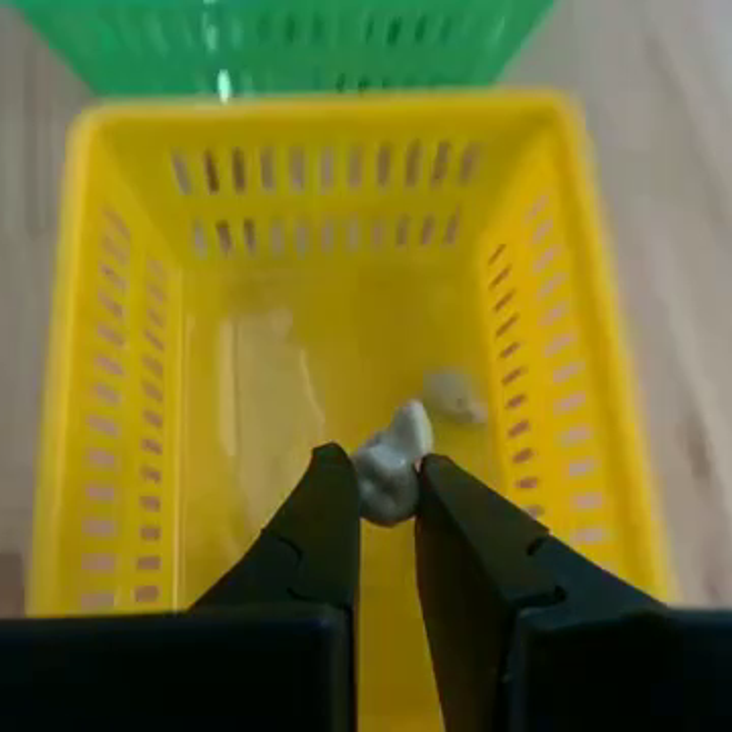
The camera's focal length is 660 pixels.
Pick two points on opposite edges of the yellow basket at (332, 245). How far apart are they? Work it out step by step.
Physical span ≈ 11.2 cm
Edge pixels: (49, 361), (620, 342)
Span in pixels = √((620 − 49)² + (361 − 342)²) = 571 px
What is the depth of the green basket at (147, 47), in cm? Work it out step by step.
Physical span ≈ 12.5 cm
Edge pixels: (55, 48), (515, 48)
Span in pixels = 515 − 55 = 460 px
Distance from the camera = focal length × physical span ÷ span in pixels = 660 × 12.5 ÷ 460 = 17.9 cm
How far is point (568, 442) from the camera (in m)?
0.145
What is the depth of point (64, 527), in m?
0.119
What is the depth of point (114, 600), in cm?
13.6
